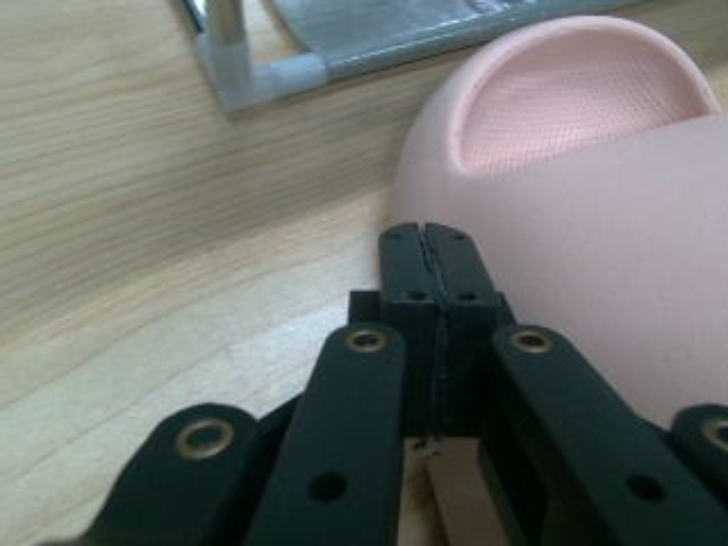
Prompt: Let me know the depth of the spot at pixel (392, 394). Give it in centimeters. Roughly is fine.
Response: About 6 cm.

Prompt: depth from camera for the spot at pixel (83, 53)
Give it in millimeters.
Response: About 162 mm.

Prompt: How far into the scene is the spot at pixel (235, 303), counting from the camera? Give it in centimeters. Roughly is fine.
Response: About 14 cm.

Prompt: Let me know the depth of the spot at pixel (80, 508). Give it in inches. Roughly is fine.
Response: About 4 in.

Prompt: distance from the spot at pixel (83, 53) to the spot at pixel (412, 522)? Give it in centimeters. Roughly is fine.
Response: About 17 cm.

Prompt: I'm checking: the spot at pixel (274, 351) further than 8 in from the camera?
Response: No.

